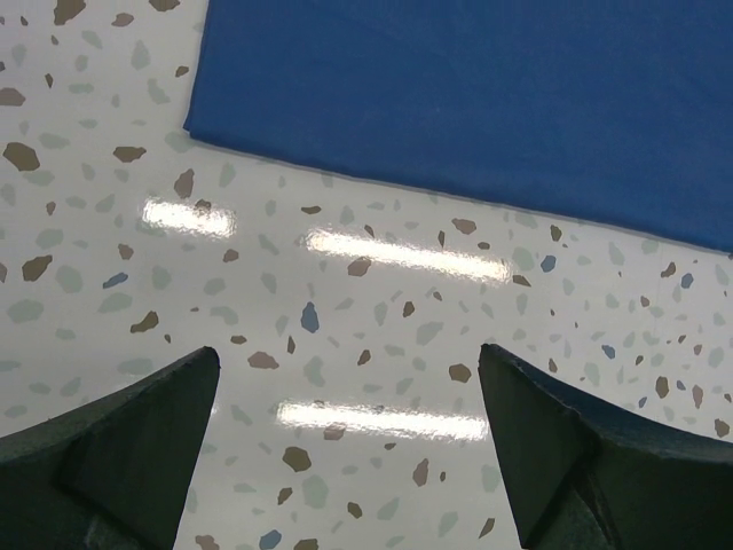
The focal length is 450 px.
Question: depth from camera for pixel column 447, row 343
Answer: about 0.345 meters

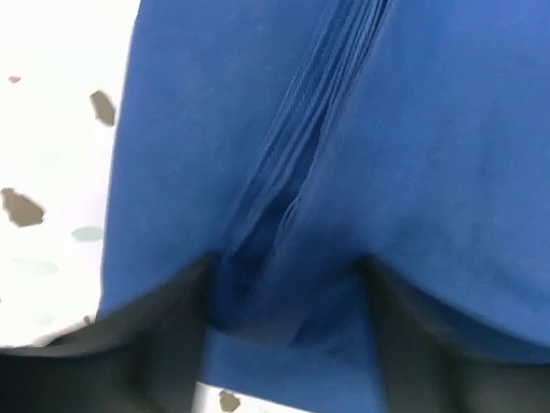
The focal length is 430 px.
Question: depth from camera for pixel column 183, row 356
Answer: about 0.102 meters

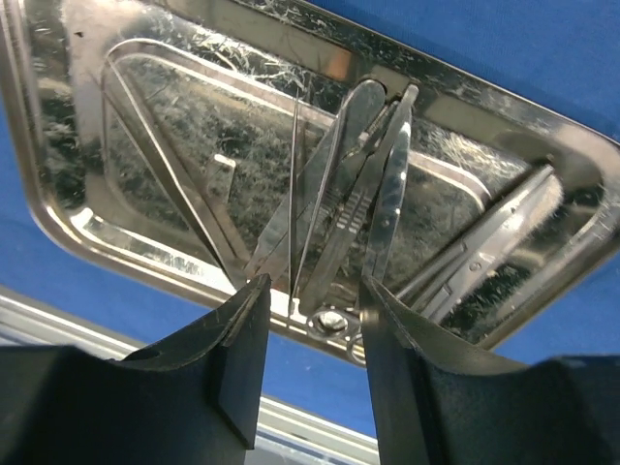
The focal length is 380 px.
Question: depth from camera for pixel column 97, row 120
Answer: about 0.165 meters

